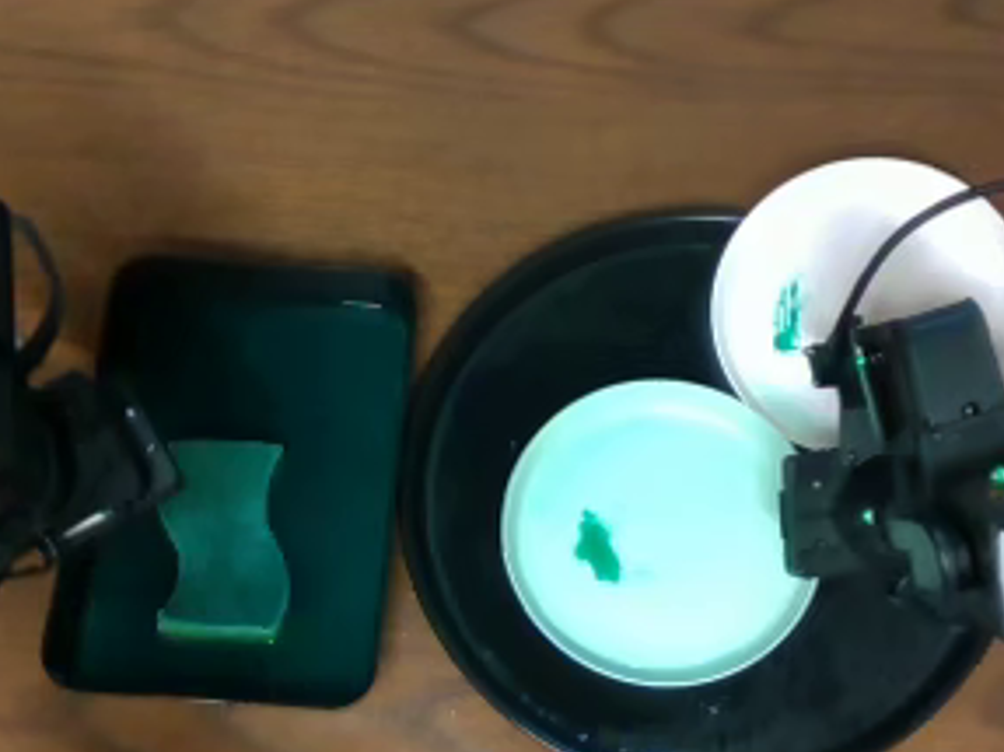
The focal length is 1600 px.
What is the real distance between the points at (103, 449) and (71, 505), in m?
0.029
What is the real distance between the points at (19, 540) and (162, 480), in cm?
6.9
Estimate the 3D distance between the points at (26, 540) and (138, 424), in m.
0.074
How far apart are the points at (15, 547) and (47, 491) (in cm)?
4.2
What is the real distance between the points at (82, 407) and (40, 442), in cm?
5.0
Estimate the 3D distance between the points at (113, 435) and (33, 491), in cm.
5.8
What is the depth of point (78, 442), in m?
0.720
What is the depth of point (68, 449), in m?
0.720
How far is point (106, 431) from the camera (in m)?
0.721
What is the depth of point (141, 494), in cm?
72.3
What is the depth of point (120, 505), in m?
0.719
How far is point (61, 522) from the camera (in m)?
0.714
